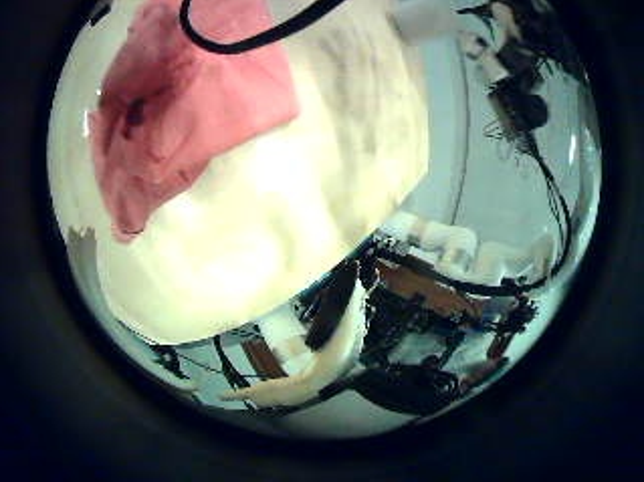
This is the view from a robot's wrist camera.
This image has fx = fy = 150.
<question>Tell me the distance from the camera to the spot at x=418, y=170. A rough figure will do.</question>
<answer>50 cm</answer>
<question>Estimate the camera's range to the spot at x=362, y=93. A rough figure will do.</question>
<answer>19 cm</answer>
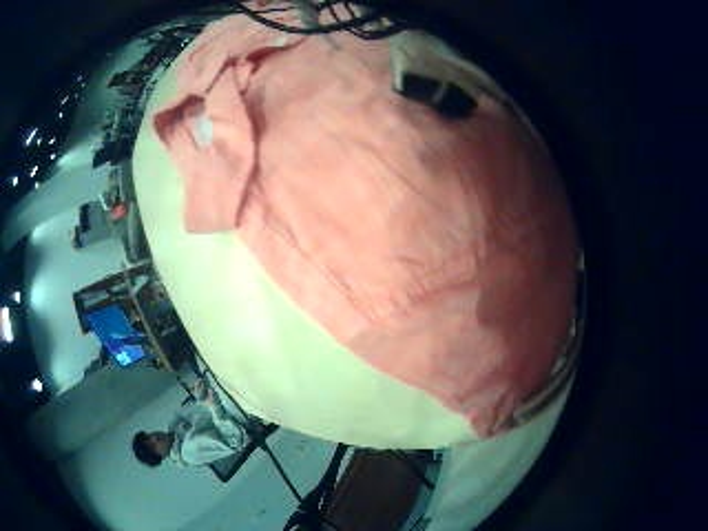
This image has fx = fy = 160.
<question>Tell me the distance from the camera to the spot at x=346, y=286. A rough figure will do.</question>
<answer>9 cm</answer>
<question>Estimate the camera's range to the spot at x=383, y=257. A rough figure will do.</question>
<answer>7 cm</answer>
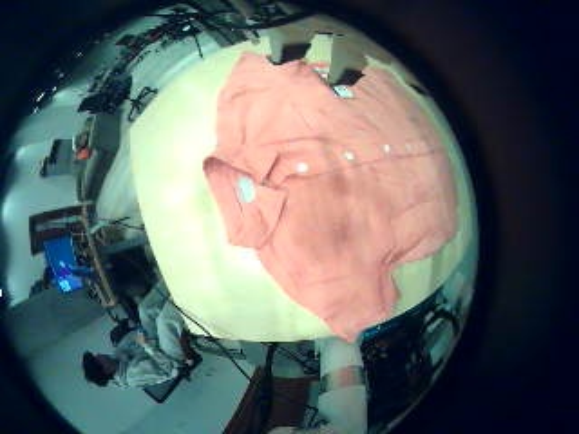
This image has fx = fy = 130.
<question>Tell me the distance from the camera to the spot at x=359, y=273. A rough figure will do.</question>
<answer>17 cm</answer>
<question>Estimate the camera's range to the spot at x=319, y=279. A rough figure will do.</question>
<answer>20 cm</answer>
